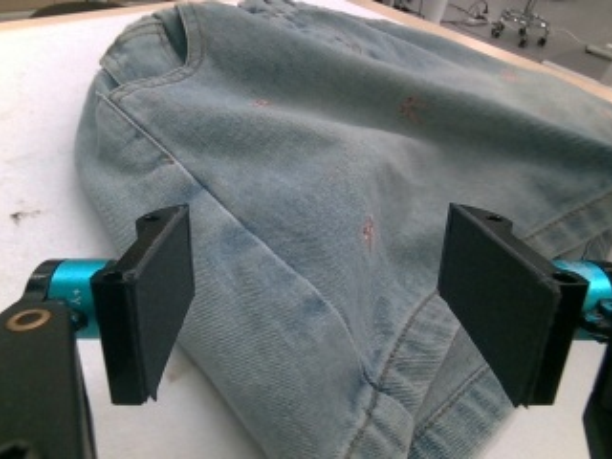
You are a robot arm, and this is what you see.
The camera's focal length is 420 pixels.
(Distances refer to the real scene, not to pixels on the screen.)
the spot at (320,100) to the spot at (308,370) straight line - 6.9 inches.
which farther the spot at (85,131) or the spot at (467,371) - The spot at (85,131).
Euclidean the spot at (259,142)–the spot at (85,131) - 3.9 inches.
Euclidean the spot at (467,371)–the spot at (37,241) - 7.8 inches.
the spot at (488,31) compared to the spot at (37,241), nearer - The spot at (37,241).
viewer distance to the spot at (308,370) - 5.6 inches.
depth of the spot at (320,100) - 10.3 inches.
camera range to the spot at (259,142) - 8.6 inches.
